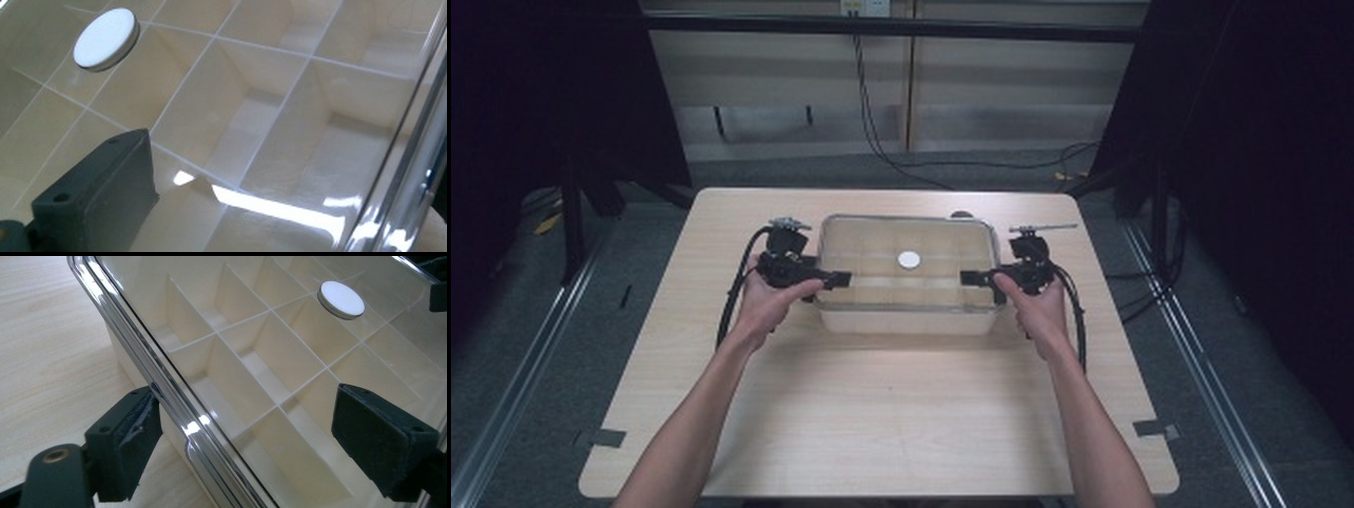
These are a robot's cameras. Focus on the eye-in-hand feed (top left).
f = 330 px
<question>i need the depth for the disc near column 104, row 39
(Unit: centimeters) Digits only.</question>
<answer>15.7</answer>
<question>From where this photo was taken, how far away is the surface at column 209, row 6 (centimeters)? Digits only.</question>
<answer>22.7</answer>
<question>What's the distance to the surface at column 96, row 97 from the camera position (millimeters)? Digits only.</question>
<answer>195</answer>
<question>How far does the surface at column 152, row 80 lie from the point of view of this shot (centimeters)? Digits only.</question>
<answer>21.5</answer>
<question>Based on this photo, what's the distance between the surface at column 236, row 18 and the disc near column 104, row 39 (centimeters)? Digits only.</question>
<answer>6.6</answer>
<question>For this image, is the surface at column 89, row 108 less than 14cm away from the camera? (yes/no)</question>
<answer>No</answer>
